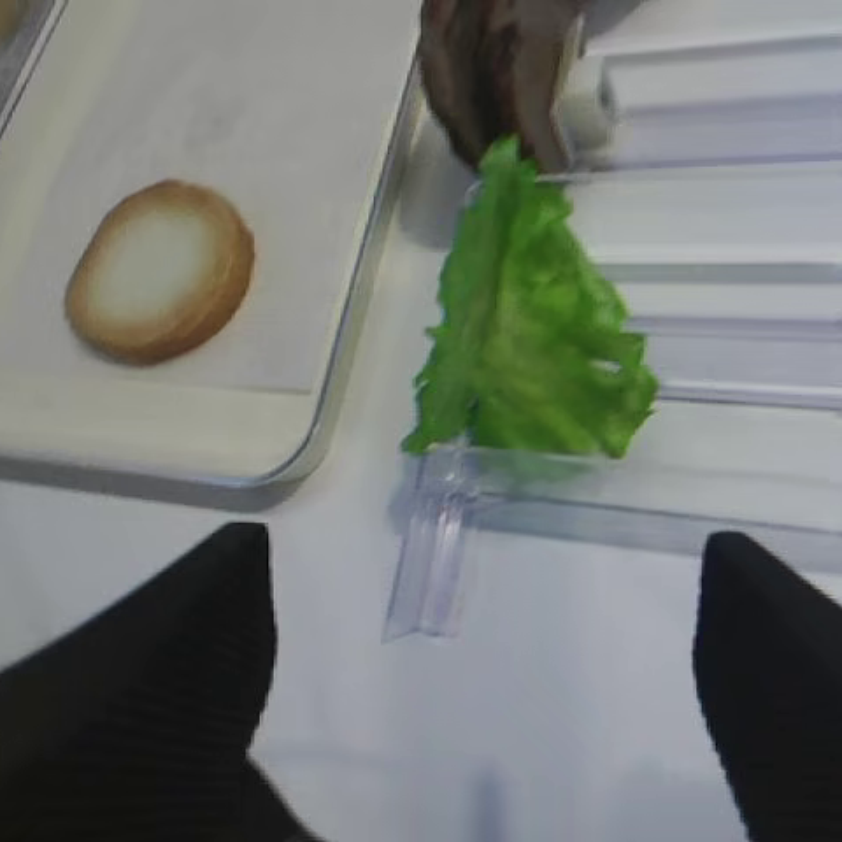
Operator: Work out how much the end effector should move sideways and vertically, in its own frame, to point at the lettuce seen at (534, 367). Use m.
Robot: 0.014 m to the right, then 0.029 m down.
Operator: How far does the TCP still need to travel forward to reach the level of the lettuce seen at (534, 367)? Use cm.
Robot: ~16.6 cm.
